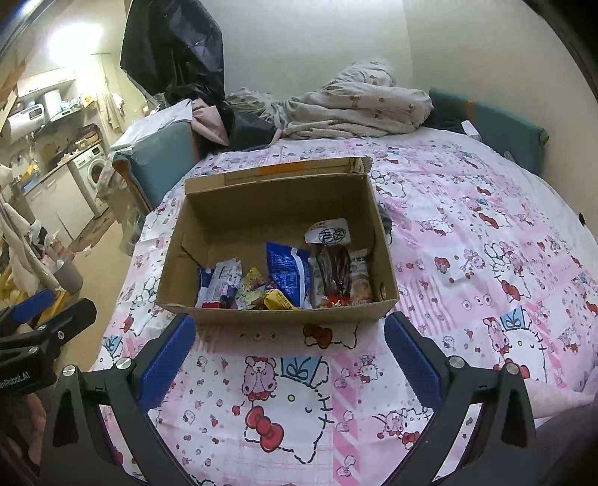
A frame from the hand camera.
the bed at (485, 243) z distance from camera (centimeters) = 31.9
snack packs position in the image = (287, 278)
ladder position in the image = Not visible.
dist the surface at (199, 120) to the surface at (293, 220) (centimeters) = 84.3
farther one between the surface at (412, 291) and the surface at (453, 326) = surface at (412, 291)
